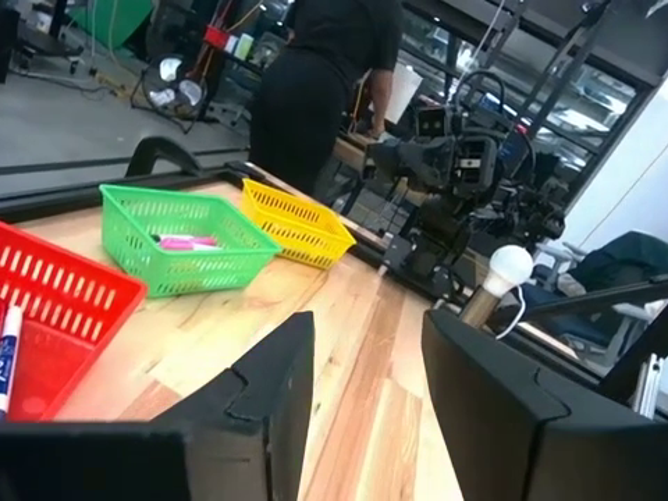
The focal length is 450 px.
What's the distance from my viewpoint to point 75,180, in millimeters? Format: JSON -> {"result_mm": 2432}
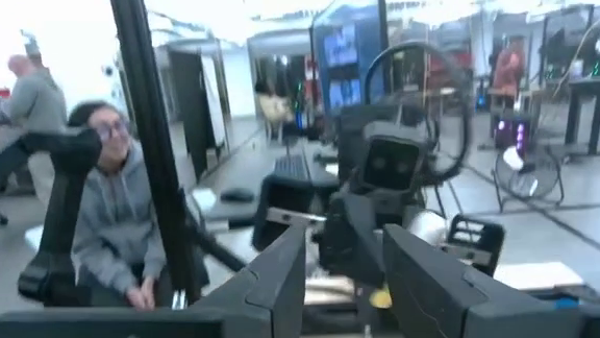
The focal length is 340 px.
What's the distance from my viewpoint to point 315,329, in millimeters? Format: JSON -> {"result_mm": 594}
